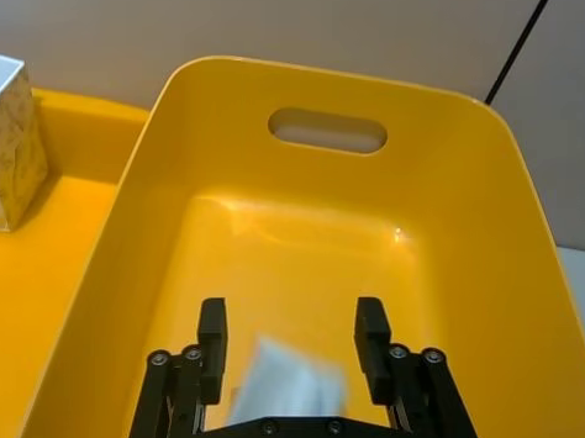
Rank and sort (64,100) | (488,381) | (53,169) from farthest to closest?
(53,169)
(64,100)
(488,381)

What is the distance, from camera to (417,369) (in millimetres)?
148

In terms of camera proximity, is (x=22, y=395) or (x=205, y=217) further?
(x=205, y=217)

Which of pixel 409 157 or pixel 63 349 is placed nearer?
pixel 63 349

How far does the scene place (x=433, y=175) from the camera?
34.3 cm

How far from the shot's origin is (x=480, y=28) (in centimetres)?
27.2

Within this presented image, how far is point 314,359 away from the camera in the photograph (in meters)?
0.309

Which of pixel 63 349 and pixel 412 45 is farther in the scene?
pixel 412 45

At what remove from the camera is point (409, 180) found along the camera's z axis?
354 mm

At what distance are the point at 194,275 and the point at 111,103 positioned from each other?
131mm

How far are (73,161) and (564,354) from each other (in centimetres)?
32.5

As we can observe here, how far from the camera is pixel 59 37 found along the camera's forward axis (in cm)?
29.5

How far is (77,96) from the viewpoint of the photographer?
32.3 cm

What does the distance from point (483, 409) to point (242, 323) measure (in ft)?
0.483

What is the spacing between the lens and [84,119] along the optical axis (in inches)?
12.56

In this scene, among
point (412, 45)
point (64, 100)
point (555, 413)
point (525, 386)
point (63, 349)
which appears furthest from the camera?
point (64, 100)

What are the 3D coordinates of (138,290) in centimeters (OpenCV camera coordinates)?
(-8.4, 3.9, 26.1)

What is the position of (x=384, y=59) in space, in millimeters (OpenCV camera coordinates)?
(54, -95, 291)

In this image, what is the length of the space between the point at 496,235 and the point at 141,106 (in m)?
0.241

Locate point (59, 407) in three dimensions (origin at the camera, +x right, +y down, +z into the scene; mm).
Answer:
(-86, 70, 172)

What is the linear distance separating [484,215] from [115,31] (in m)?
0.250

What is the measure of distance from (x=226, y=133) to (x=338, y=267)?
0.408ft

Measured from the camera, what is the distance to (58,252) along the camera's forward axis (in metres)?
0.321
